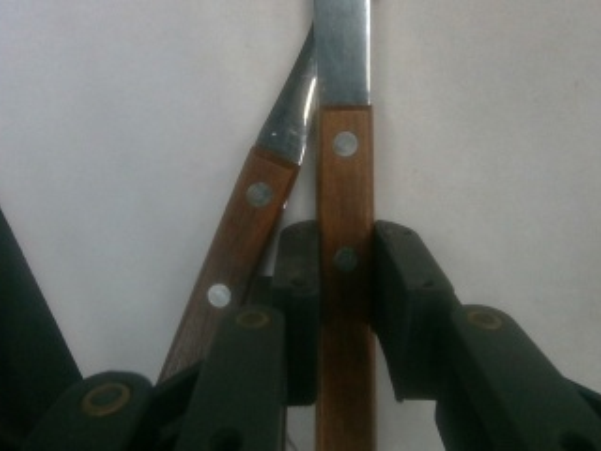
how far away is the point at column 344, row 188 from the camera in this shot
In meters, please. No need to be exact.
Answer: 0.09 m.
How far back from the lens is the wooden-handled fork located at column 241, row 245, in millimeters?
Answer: 98 mm.
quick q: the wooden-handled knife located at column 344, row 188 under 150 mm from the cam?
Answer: Yes.
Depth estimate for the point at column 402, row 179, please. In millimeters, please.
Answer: 109 mm.
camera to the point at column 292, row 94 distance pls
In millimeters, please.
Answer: 100 mm.
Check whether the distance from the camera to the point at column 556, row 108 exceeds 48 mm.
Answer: Yes.
